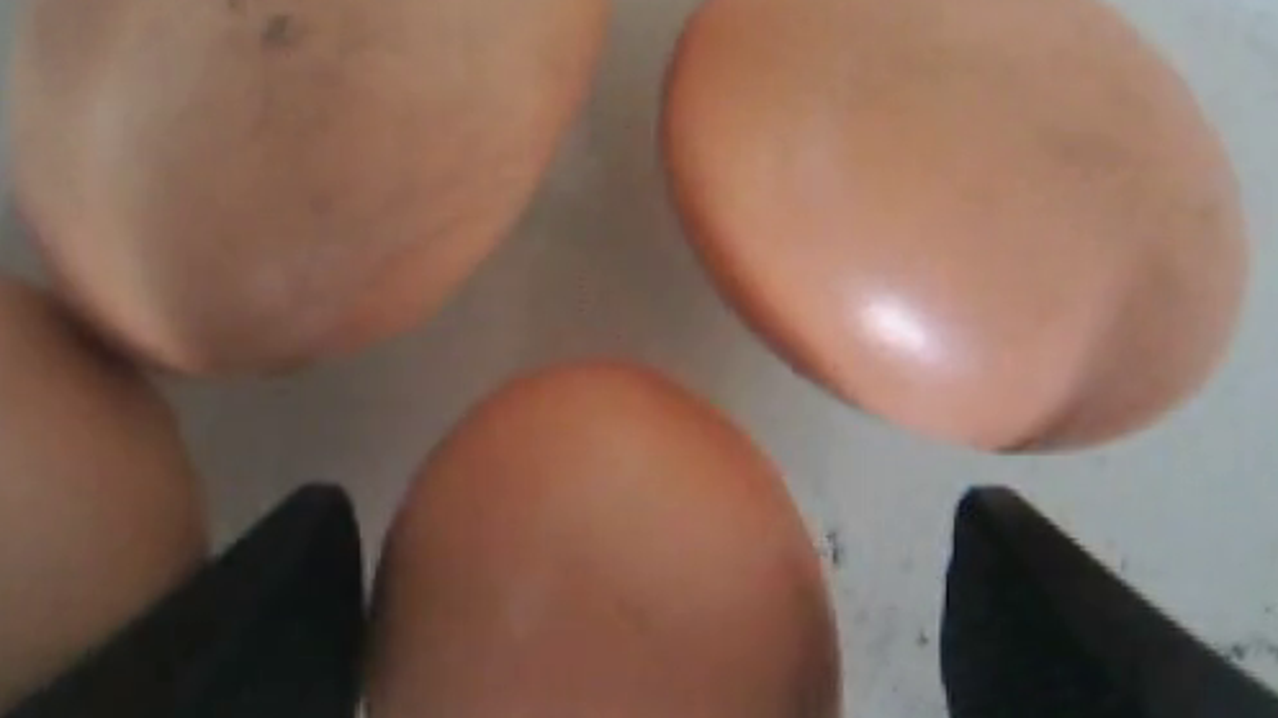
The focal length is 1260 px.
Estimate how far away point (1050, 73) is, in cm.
10.5
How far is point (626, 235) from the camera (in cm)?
14.1
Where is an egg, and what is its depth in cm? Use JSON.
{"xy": [603, 708], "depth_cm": 9.4}
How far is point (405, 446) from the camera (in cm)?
13.8
